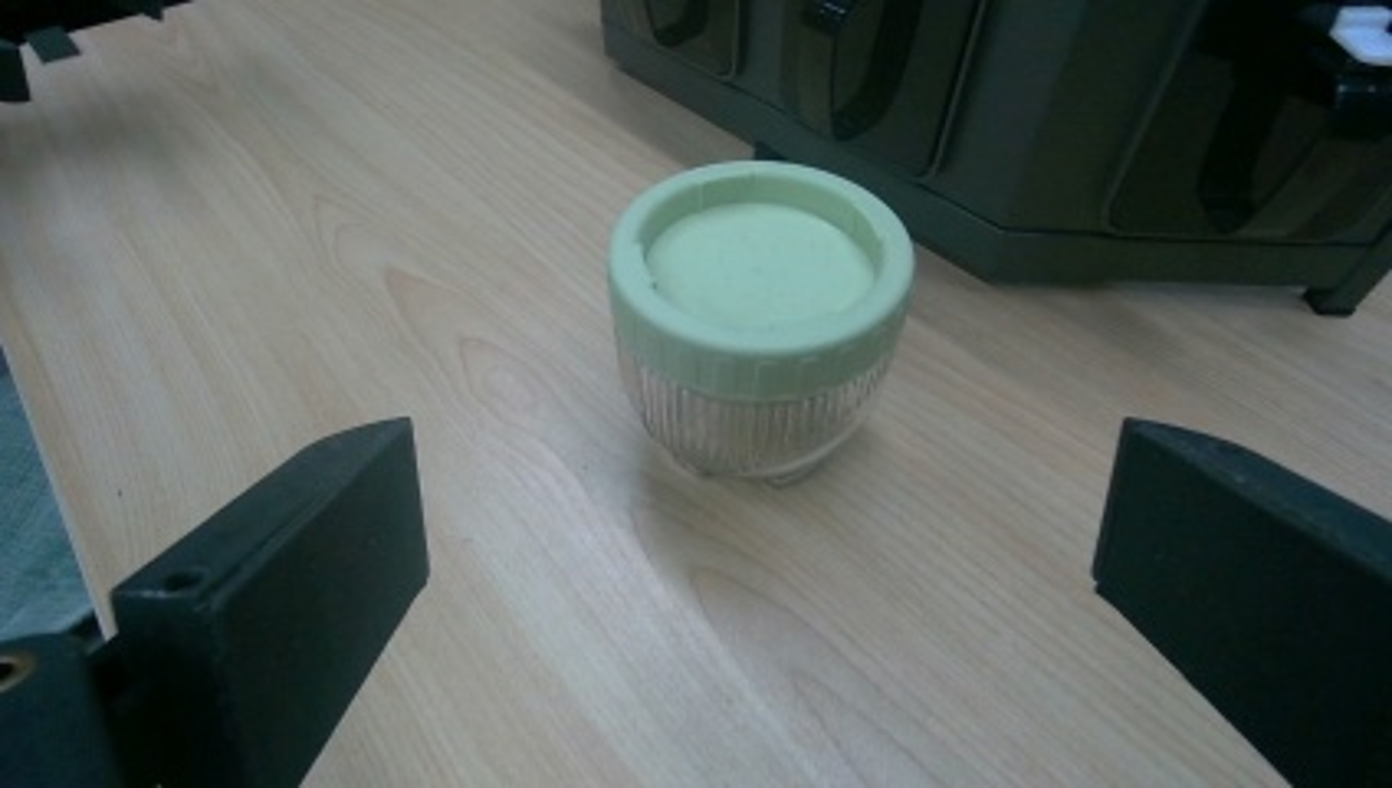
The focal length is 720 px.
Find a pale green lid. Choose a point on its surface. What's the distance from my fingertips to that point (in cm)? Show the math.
Where the fingertips would meet: at (751, 435), depth ≈ 11.2 cm
Pale green lid: at (760, 254), depth ≈ 19.5 cm
Forward = object depth − fingertip depth = 19.5 − 11.2 = 8.3 cm
Right of the fingertips ≈ 0.9 cm
Down from the fingertips ≈ -4.4 cm
Total distance = √(forward² + right² + down²) = √(8.3² + 0.9² + (-4.4)²) = 9.4 cm
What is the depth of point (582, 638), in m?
0.191
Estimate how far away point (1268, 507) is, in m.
0.069
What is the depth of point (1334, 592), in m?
0.064
